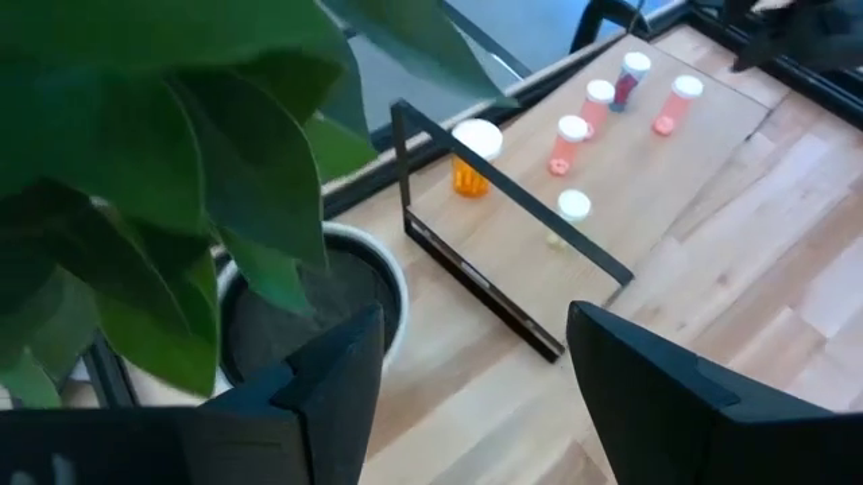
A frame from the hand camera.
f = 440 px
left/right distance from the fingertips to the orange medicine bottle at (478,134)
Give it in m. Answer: For the orange medicine bottle at (478,134): 0.026 meters right.
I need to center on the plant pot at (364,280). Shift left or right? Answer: Left, judging by the image.
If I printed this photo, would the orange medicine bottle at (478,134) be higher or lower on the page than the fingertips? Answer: The orange medicine bottle at (478,134) is higher in the photo.
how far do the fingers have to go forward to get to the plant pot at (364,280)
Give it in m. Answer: 0.192 meters.
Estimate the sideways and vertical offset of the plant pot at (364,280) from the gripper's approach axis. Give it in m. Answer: In the gripper's own frame, pointing the fingers straight at the plant pot at (364,280) calls for a shift of 0.062 meters left and 0.076 meters down.
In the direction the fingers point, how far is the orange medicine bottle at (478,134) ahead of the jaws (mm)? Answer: Estimated 305 millimeters.
